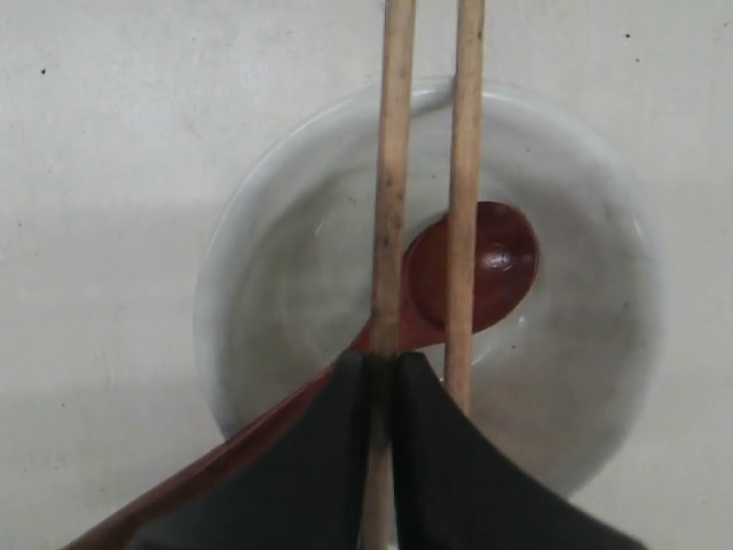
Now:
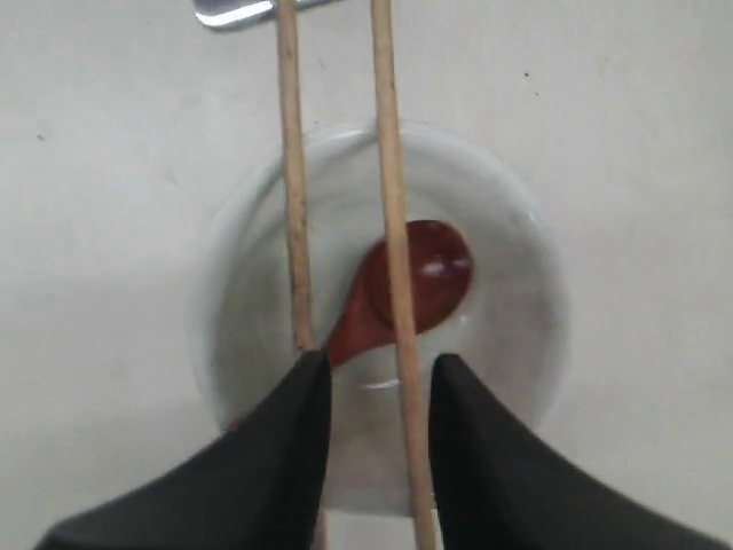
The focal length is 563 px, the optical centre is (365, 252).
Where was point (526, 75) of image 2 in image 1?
[627, 36]
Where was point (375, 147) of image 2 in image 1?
[447, 111]
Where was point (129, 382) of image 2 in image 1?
[132, 357]
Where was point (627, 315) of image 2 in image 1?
[705, 330]
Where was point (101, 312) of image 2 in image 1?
[103, 276]
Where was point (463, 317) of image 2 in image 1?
[521, 321]
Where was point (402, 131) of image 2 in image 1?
[485, 94]
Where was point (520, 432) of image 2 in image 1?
on the gripper
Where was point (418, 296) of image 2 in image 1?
[474, 292]
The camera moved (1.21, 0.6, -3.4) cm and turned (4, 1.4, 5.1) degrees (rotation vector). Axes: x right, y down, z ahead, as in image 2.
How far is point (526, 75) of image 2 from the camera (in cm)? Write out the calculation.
In image 1: (627, 36)
Lens distortion: small
Without the rotation = (627, 36) rotated by (-4, -1.4, -5.1) degrees = (586, 61)
Disparity in x = 586 - 526 = 60 px
Pixels from centre = 586 - 365 = 221 px
Depth = (focal length * move right - pixels from centre * move ahead) / disparity = (563 * 1.21 - 221 * (-3.4)) / 60 = (681.23 - (-751.4)) / 60 = 1432.63 / 60 = 23.9 cm
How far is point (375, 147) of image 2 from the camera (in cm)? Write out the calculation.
In image 1: (447, 111)
Lens distortion: small
Without the rotation = (447, 111) rotated by (-4, -1.4, -5.1) degrees = (421, 146)
Disparity in x = 421 - 375 = 46 px
Pixels from centre = 421 - 365 = 56 px
Depth = (focal length * move right - pixels from centre * move ahead) / disparity = (563 * 1.21 - 56 * (-3.4)) / 46 = (681.23 - (-190.4)) / 46 = 871.63 / 46 = 18.9 cm
